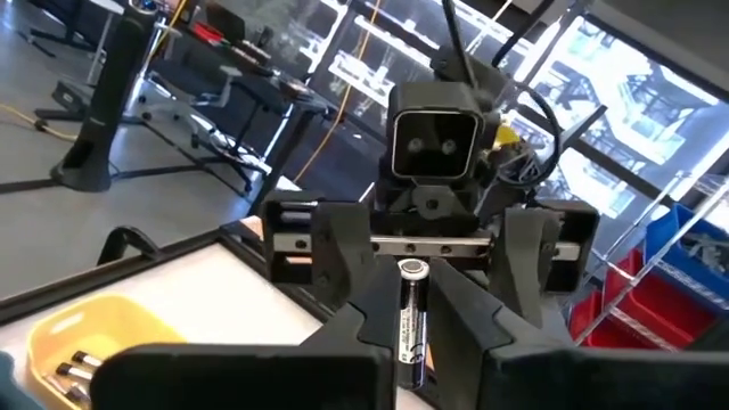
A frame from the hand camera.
> Are the camera and the spot at pixel column 64, row 64 less than 190 centimeters apart? Return a boolean.
False
> Distance of the spot at pixel column 240, row 85 from camera < 140 centimeters? Return a boolean.
False
> I need to know: is the spot at pixel column 15, row 130 nearer the camera than the spot at pixel column 358, row 63 is? Return a boolean.
True
> Is the spot at pixel column 645, row 164 nearer the camera than the spot at pixel column 75, row 386, or is it the reverse?
The spot at pixel column 75, row 386.
> At what distance from the camera does the spot at pixel column 201, row 117 appear, in centimeters? Round it.
About 336 centimeters.
